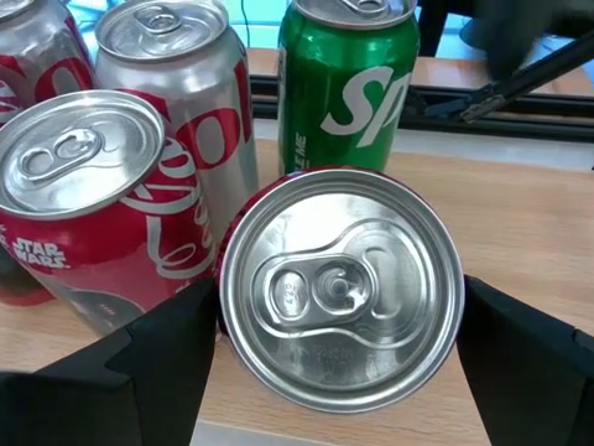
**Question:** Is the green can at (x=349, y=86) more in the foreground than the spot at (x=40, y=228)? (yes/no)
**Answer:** No.

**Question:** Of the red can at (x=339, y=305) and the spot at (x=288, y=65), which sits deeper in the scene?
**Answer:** The spot at (x=288, y=65) is further away.

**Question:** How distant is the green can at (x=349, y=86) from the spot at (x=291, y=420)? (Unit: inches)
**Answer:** 6.0 inches

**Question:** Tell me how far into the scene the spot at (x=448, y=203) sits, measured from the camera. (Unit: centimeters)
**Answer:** Close to 26.5 centimeters.

